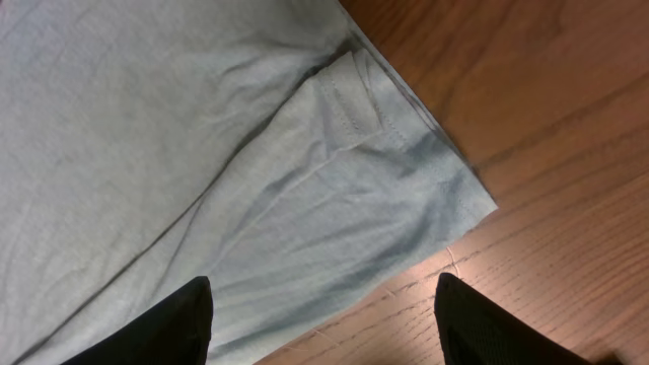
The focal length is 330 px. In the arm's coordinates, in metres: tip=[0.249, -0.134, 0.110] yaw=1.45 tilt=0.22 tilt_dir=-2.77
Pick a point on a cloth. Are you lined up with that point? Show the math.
Cloth: at (204, 161)
Spot straight below the gripper: (342, 191)
Offset right in the image ≈ -0.093 m
Offset up in the image ≈ 0.017 m
Image right, in the arm's axes = (cos(yaw), sin(yaw)) = (cos(1.45), sin(1.45)) = (0.121, 0.993)
Image up, in the arm's axes = (-sin(yaw), cos(yaw)) = (-0.993, 0.121)
Move = offset right · image right + offset up · image up = -0.093 · (0.121, 0.993) + 0.017 · (-0.993, 0.121) = (-0.028, -0.090) m
New position = tip + move = (0.249, -0.134) + (-0.028, -0.090) = (0.221, -0.224) m
Distance to move = √((-0.028)² + (-0.090)²) = 0.094 m
Lined up (within 0.02 m)? 0.094 ≥ 0.02, so no
